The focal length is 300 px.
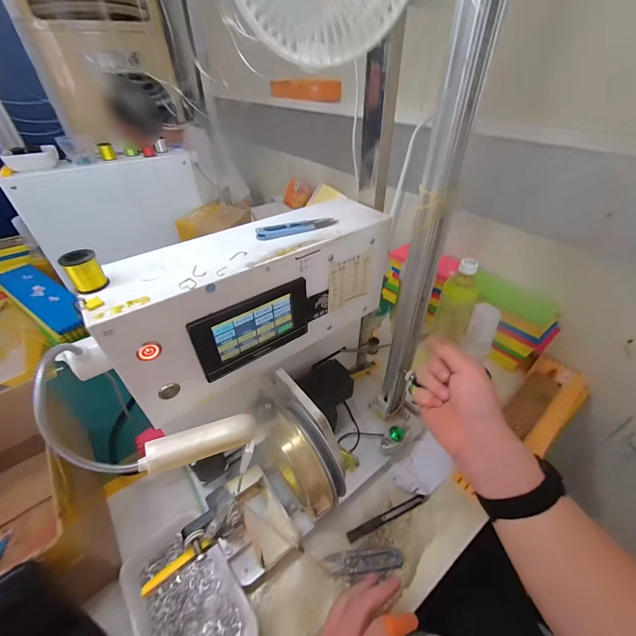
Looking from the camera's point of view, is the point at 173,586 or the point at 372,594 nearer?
the point at 372,594

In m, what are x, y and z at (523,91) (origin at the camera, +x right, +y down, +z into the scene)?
(0.324, -0.357, 0.480)

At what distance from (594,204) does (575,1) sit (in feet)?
0.858

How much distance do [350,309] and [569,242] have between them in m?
0.403

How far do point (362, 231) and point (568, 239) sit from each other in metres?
0.396

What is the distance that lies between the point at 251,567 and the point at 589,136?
73.8cm

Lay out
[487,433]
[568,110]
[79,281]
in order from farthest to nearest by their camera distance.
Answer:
[568,110] > [487,433] > [79,281]

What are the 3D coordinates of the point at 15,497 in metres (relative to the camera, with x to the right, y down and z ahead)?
(-0.480, 0.285, 0.484)

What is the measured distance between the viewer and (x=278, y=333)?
1.197 ft

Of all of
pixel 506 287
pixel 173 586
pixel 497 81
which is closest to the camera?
pixel 173 586

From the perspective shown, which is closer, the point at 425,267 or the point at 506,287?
the point at 425,267

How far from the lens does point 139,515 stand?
41.8 centimetres

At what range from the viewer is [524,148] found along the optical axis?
502 millimetres

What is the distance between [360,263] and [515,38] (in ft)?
1.415

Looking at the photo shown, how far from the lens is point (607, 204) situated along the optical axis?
451 mm

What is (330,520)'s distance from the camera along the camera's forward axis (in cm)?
41.5

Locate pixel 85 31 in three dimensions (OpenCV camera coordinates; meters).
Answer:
(-0.954, -1.175, 1.251)

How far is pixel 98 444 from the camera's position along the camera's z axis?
520 millimetres

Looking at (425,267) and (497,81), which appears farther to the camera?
(497,81)

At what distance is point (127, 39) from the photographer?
53.55 inches

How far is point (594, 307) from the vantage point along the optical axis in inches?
20.61

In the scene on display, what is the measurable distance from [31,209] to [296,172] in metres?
0.671

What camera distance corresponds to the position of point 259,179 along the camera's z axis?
1221mm
